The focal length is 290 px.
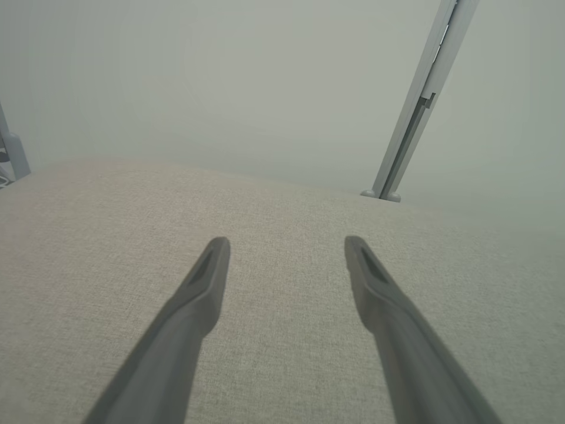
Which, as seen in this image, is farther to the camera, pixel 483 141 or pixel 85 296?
pixel 483 141

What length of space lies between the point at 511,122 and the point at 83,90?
102.1 cm

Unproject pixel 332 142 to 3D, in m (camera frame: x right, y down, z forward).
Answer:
(0.125, -0.171, 0.719)

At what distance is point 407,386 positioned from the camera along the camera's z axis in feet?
0.18

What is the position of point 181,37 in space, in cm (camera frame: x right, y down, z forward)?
(-21.1, -36.5, 61.7)

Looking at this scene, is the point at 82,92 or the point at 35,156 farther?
the point at 35,156

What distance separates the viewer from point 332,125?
699 millimetres

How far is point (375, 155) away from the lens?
0.73m

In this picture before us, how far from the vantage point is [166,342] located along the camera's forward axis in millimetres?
67

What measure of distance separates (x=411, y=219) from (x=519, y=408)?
0.25 meters

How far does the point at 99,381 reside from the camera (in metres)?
0.17

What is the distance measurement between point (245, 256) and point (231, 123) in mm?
504

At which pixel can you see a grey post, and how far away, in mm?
[416, 112], 689 mm

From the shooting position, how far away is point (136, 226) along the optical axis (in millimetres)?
300

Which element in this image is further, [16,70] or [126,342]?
[16,70]

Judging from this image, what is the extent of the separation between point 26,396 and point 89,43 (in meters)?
0.71

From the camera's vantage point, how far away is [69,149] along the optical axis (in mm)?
761

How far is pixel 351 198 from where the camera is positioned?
447mm
